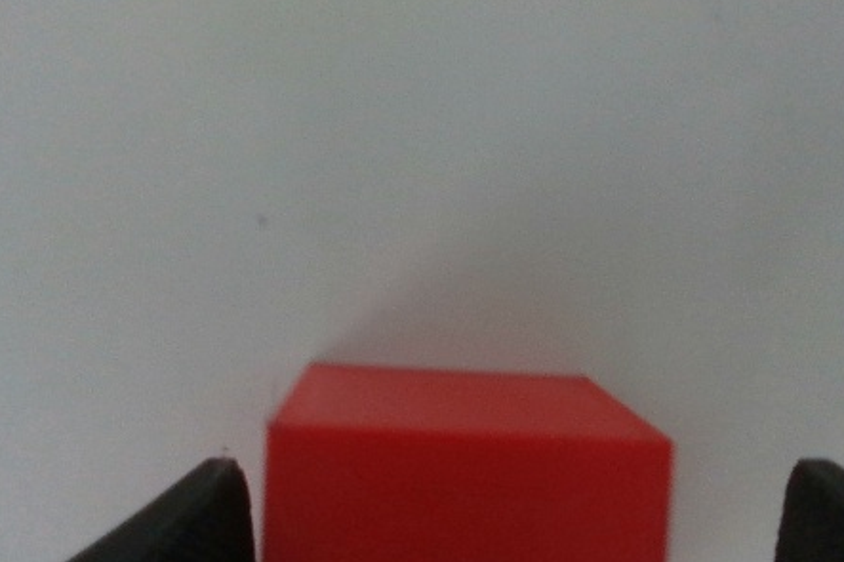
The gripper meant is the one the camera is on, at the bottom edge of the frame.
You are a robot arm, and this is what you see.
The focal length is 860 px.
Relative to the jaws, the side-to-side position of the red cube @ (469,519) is 0.5 cm left.
